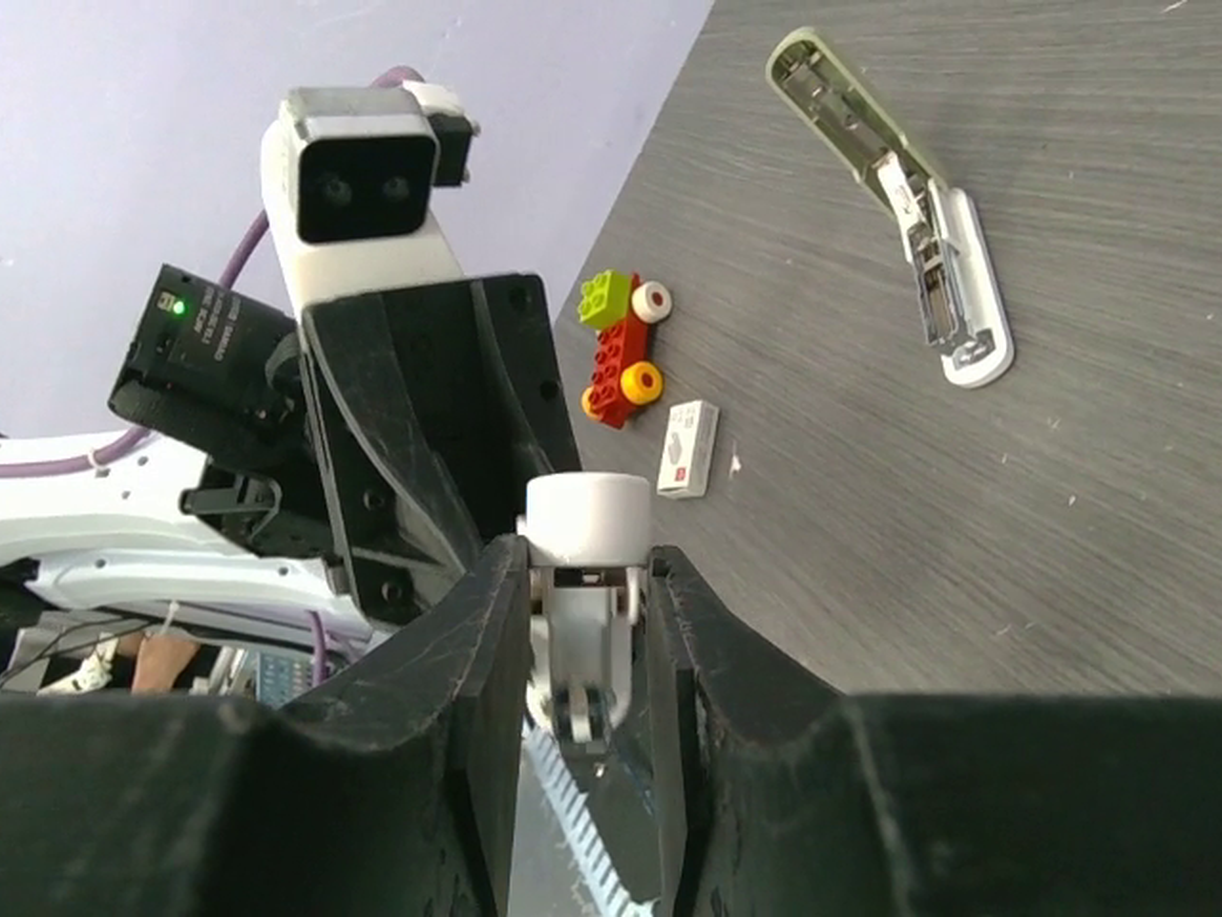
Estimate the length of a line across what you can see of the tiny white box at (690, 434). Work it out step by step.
Actual size: about 5.9 cm
Edges: (680, 497), (696, 401)
Size in pixels = sqrt((696 - 680)^2 + (497 - 401)^2) = 97 px
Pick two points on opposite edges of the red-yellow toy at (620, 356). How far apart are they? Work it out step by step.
Actual size: about 10.8 cm
Edges: (613, 427), (628, 276)
Size in pixels = sqrt((628 - 613)^2 + (427 - 276)^2) = 152 px
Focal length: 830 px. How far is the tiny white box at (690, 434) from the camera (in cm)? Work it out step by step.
Distance from the camera = focal length * actual size / size in pixels = 830 * 5.9 / 97 = 50.5 cm
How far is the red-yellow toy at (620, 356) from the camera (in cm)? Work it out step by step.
Distance from the camera = focal length * actual size / size in pixels = 830 * 10.8 / 152 = 59.0 cm
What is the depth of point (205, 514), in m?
0.373
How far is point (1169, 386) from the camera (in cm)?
29.2
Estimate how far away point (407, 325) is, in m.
0.254
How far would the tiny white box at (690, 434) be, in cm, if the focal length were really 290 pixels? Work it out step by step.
Distance from the camera = focal length * actual size / size in pixels = 290 * 5.9 / 97 = 17.6 cm
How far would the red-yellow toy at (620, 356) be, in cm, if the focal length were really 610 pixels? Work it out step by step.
Distance from the camera = focal length * actual size / size in pixels = 610 * 10.8 / 152 = 43.3 cm
